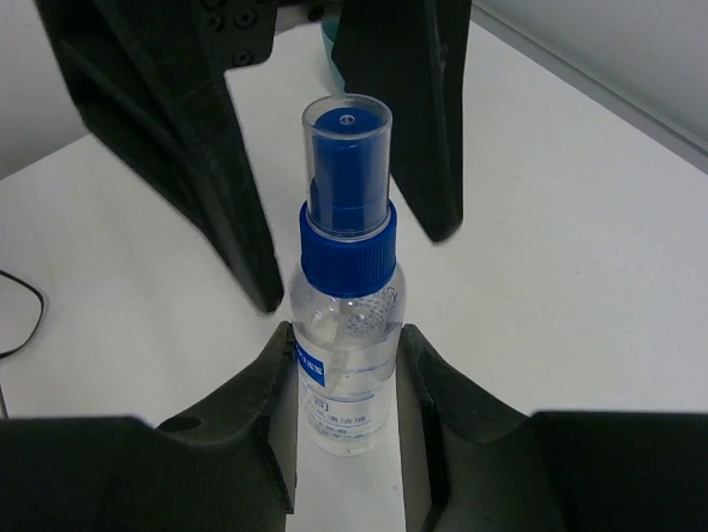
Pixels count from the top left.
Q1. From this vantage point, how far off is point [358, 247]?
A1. Roughly 9.7 centimetres.

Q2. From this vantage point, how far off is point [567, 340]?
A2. Roughly 40.7 centimetres.

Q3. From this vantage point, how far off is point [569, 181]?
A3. Roughly 48.8 centimetres.

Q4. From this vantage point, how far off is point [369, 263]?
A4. Roughly 10.0 centimetres.

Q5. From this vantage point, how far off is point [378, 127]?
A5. Roughly 8.2 centimetres.

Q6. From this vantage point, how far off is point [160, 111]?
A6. Roughly 10.0 centimetres.

